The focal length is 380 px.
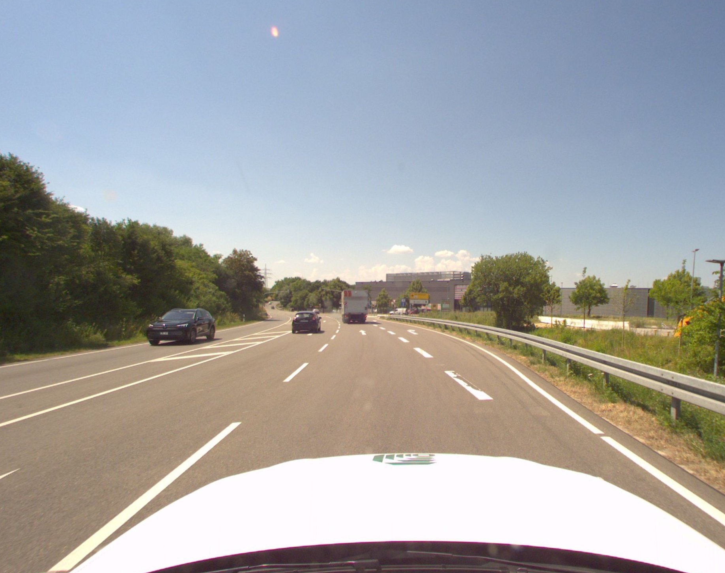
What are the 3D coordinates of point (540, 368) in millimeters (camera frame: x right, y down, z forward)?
(4488, 2025, 9057)

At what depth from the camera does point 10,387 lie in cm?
841

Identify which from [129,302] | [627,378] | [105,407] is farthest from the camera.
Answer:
[129,302]

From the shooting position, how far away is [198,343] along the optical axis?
63.1 ft

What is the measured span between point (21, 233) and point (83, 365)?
9729mm

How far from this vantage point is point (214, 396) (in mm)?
7037

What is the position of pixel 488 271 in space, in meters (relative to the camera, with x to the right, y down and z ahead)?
(11.95, -1.34, 34.92)

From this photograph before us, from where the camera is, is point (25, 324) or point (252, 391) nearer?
point (252, 391)

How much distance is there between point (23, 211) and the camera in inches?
727

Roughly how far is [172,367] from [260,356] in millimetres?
2849

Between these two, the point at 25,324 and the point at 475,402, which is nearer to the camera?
the point at 475,402

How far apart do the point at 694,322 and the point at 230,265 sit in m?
55.5

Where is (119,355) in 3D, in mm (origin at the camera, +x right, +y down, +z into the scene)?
(-8519, 2465, 14434)

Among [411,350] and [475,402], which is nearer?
[475,402]

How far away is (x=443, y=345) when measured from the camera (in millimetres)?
16084

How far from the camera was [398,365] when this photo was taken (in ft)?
34.5

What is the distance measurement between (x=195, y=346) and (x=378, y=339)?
8.45m

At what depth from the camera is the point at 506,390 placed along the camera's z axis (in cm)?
694

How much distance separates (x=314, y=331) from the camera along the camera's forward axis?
2471cm

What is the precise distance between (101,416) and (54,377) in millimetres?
5104

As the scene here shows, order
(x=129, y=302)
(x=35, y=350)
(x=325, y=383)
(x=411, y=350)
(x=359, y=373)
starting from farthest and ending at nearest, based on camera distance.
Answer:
1. (x=129, y=302)
2. (x=35, y=350)
3. (x=411, y=350)
4. (x=359, y=373)
5. (x=325, y=383)

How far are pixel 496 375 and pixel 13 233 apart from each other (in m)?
18.7

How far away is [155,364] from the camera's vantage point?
11.8m
